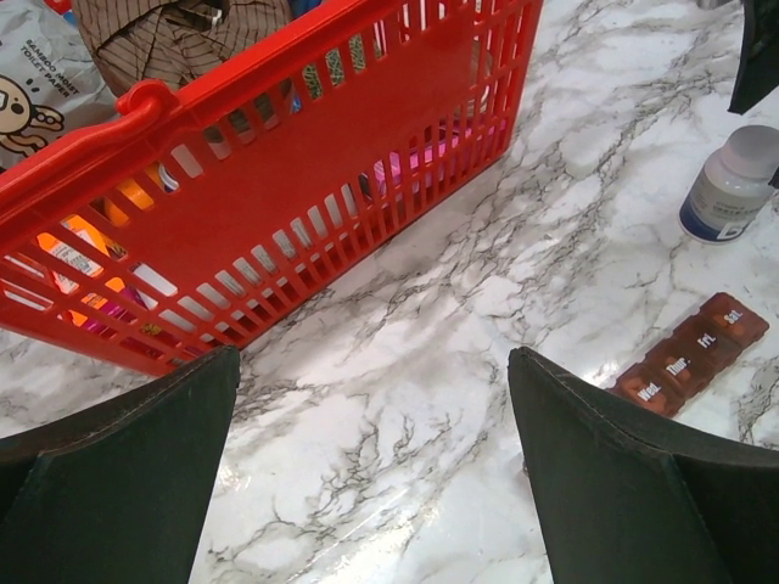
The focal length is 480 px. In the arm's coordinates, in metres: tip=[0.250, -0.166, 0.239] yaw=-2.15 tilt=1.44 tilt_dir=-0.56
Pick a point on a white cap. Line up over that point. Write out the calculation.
White cap: pixel (750, 151)
Spot straight below the gripper: (436, 489)
Error right in the picture ≈ 0.235 m
Error up in the picture ≈ 0.194 m
Picture right, in the arm's axes = (cos(yaw), sin(yaw)) = (cos(-2.15), sin(-2.15)) = (-0.547, -0.837)
Picture up, in the arm's axes = (-sin(yaw), cos(yaw)) = (0.837, -0.547)
Move = error right × picture right + error up × picture up = 0.235 × (-0.547, -0.837) + 0.194 × (0.837, -0.547) = (0.034, -0.303) m
New position = tip + move = (0.250, -0.166) + (0.034, -0.303) = (0.284, -0.469) m
Length of the move = √(0.034² + (-0.303)²) = 0.305 m
Lined up already (within 0.02 m)? 0.305 ≥ 0.02, so no
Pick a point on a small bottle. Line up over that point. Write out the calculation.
Small bottle: pixel (732, 189)
Spot straight below the gripper: (436, 489)
Error right in the picture ≈ 0.230 m
Error up in the picture ≈ 0.182 m
Picture right, in the arm's axes = (cos(yaw), sin(yaw)) = (cos(-2.15), sin(-2.15)) = (-0.547, -0.837)
Picture up, in the arm's axes = (-sin(yaw), cos(yaw)) = (0.837, -0.547)
Move = error right × picture right + error up × picture up = 0.230 × (-0.547, -0.837) + 0.182 × (0.837, -0.547) = (0.027, -0.292) m
New position = tip + move = (0.250, -0.166) + (0.027, -0.292) = (0.277, -0.458) m
Length of the move = √(0.027² + (-0.292)²) = 0.293 m
Lined up already (within 0.02 m)? 0.293 ≥ 0.02, so no
